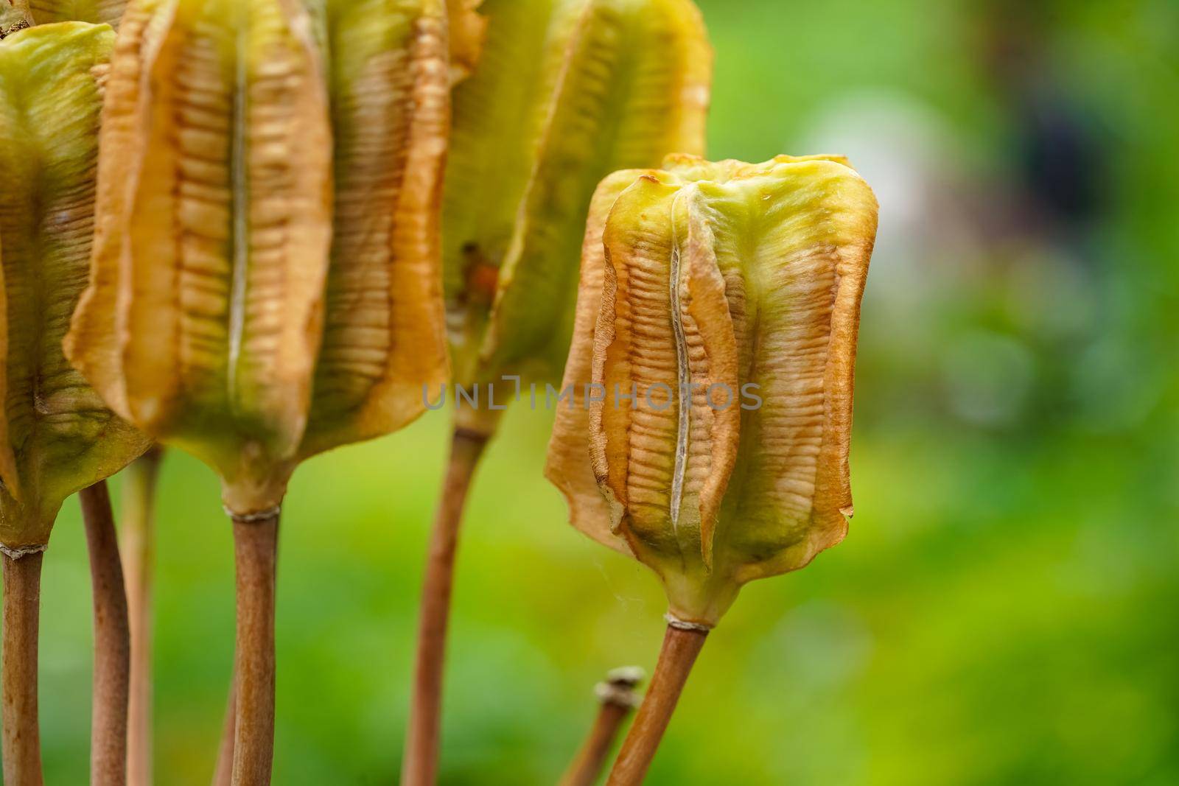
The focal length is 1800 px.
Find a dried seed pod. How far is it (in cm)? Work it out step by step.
Position in the image: (716, 371)
Edges: (681, 619), (744, 166)
Apparent size = sqrt((744 - 681)**2 + (619 - 166)**2) = 457 px
True size ~ 5.8 cm
Distance = focal length * true size / apparent size = 1800 * 5.8 / 457 = 22.8 cm
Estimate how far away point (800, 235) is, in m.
0.227
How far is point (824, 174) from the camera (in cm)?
22.7
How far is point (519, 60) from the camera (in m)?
0.273
